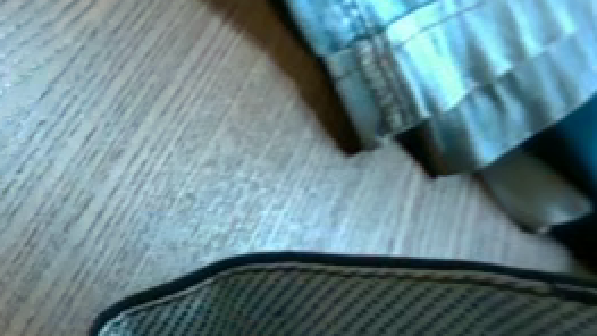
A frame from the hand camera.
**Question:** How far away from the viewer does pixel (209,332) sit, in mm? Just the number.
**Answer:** 127

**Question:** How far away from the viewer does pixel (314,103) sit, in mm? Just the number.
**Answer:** 235

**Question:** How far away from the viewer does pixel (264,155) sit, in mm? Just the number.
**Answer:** 210

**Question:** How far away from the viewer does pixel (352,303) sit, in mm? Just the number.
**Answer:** 116

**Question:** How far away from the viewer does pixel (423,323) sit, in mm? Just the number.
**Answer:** 115

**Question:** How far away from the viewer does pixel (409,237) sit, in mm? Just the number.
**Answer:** 251

